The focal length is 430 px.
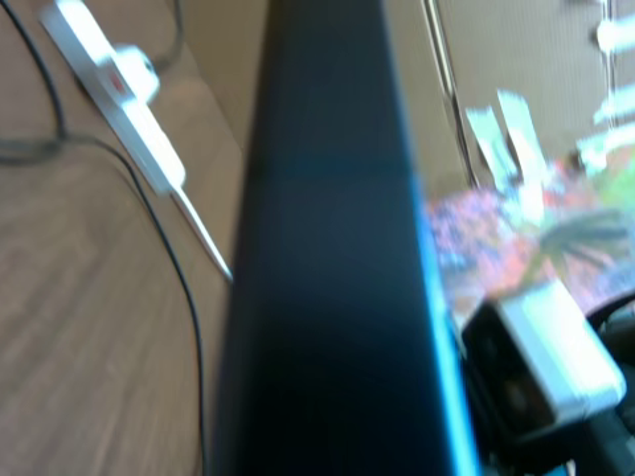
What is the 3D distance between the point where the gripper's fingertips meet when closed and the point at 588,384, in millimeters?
78

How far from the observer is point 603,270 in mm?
1099

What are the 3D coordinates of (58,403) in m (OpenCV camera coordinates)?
(-0.173, 0.112, 0.291)

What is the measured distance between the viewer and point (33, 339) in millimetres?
290

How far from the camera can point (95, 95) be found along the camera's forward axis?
1.454 feet

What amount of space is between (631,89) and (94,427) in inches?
42.70

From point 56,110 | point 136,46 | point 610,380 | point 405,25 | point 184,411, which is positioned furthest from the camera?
point 405,25

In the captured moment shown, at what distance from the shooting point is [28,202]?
0.324 metres

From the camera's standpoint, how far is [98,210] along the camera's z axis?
0.398 metres

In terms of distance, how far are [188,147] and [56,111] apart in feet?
0.848

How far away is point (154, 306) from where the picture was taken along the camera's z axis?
1.413ft

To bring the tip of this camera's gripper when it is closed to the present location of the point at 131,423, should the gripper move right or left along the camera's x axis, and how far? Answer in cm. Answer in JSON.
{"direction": "left", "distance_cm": 3.1}

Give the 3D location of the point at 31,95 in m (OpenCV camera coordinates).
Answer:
(-0.241, -0.120, 0.366)

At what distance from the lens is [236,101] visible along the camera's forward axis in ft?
2.813

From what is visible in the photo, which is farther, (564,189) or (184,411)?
(564,189)

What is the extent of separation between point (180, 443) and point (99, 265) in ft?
1.094

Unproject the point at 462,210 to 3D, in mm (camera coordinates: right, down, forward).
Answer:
(343, -64, 1007)

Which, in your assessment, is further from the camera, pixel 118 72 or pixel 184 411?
pixel 118 72

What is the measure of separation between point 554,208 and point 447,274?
300mm

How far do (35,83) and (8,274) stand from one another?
0.183 meters

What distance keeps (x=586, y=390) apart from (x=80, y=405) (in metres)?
0.317

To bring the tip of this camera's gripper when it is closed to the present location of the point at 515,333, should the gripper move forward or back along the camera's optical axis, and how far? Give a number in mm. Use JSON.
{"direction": "forward", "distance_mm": 33}

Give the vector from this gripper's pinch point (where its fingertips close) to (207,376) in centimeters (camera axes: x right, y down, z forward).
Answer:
(-12.3, 11.9, 38.2)

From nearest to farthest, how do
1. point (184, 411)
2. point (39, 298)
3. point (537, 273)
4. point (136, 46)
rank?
point (184, 411) < point (39, 298) < point (136, 46) < point (537, 273)

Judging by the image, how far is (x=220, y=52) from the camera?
0.811 meters

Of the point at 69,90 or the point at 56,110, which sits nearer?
the point at 56,110

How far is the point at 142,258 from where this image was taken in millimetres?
438
